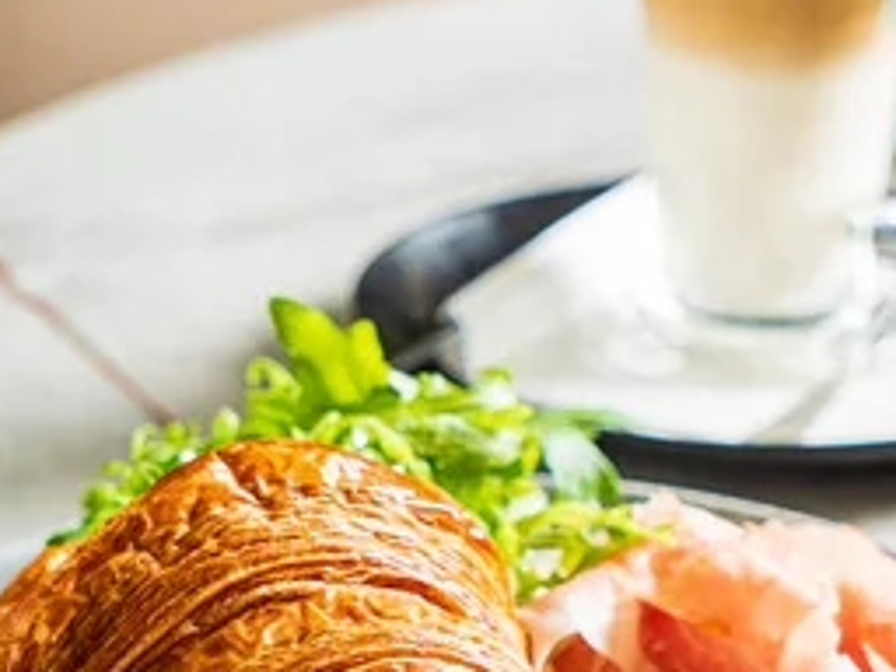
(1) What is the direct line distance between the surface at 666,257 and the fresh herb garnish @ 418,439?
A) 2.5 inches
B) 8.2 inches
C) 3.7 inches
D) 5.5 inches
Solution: B)
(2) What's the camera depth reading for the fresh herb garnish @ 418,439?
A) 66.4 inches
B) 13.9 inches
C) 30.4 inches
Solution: C)
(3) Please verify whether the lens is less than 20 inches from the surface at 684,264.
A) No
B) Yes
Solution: A)
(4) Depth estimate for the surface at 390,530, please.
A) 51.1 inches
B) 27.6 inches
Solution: B)
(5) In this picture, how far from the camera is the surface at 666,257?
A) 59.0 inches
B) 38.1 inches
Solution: B)
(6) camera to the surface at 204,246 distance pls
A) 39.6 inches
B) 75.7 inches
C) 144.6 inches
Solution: A)
